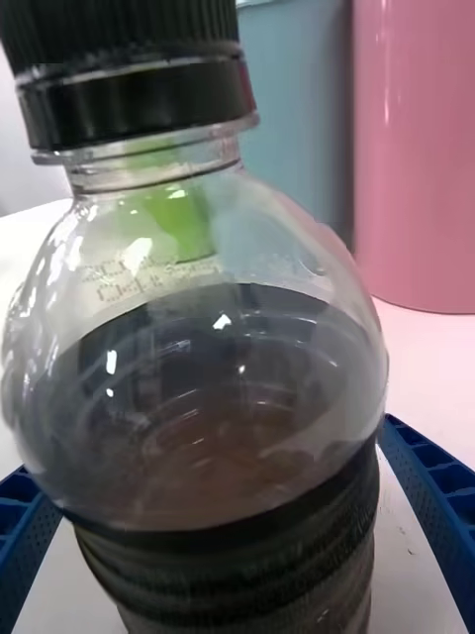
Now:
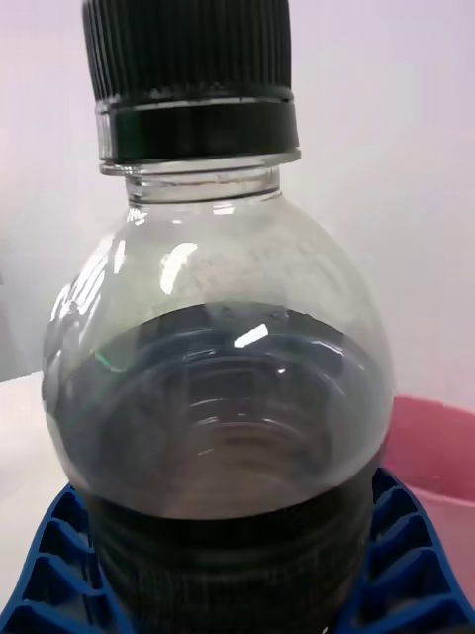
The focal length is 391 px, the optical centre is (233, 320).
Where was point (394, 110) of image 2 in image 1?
out of view
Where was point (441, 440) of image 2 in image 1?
out of view
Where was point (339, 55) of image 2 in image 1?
out of view
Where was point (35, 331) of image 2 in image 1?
[23, 173]
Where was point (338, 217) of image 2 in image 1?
out of view
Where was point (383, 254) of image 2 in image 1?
out of view
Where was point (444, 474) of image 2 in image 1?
out of view
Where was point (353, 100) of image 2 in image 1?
out of view
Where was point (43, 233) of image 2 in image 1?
out of view
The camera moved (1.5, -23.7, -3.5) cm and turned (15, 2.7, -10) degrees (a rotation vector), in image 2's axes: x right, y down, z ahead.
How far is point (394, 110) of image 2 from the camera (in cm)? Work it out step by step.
In image 1: out of view, so can't triangulate
Estimated depth ≈ 42.9 cm
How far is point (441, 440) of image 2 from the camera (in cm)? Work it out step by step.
In image 1: out of view, so can't triangulate
Estimated depth ≈ 38.8 cm
